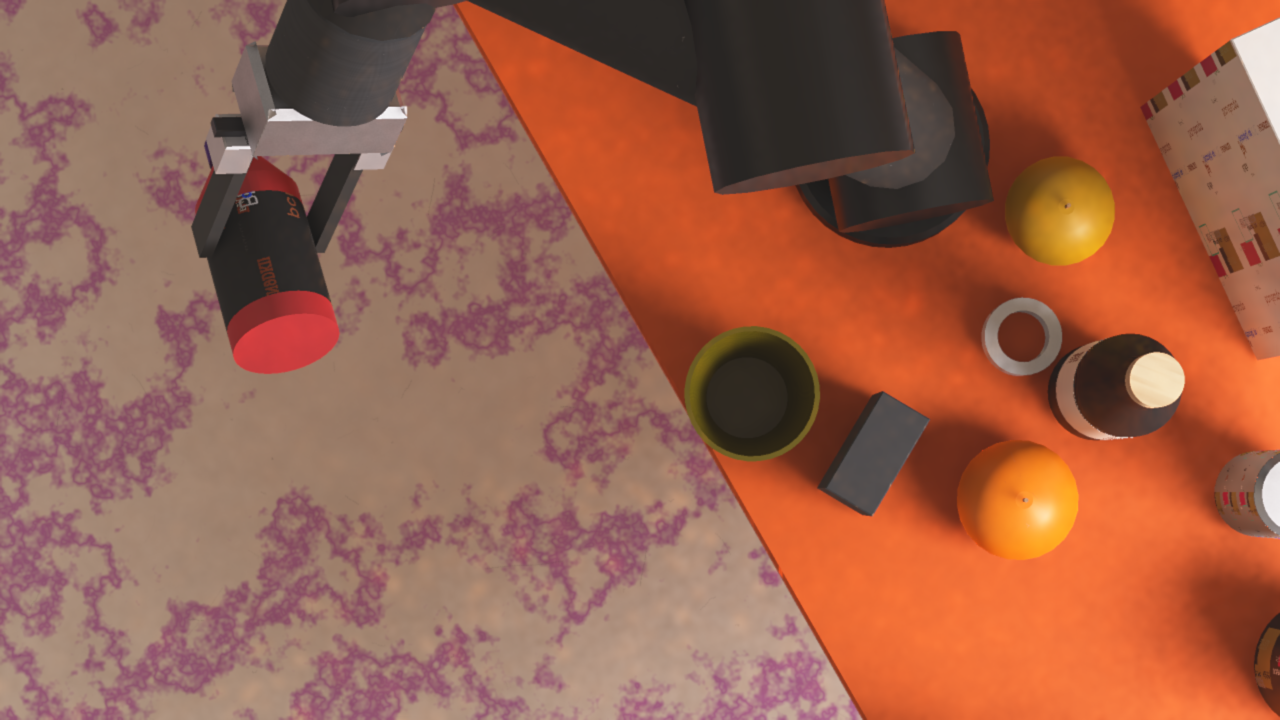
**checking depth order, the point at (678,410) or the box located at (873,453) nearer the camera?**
the box located at (873,453)

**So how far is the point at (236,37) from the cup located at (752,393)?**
approximately 1.07 metres

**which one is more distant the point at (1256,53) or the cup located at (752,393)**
the cup located at (752,393)

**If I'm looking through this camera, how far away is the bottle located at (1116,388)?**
approximately 1.78 metres

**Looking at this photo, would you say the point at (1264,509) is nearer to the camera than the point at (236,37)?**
yes

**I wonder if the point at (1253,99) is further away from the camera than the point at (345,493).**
no

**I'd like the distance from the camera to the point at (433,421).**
approximately 2.87 metres

